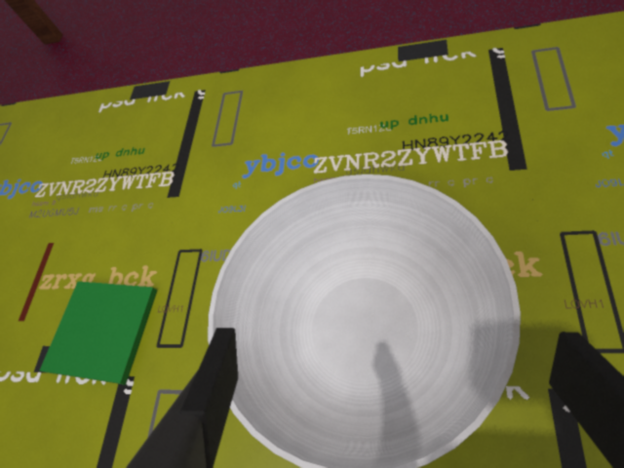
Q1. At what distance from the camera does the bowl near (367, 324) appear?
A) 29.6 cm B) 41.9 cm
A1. A)

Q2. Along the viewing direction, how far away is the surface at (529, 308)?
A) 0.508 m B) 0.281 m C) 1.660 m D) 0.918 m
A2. B)

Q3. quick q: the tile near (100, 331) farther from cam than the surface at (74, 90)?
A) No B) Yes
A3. A)

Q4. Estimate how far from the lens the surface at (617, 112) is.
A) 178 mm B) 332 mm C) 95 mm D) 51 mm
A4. B)

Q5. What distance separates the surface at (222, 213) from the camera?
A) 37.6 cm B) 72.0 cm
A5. A)

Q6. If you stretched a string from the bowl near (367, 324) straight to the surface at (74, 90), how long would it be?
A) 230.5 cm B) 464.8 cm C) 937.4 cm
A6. A)

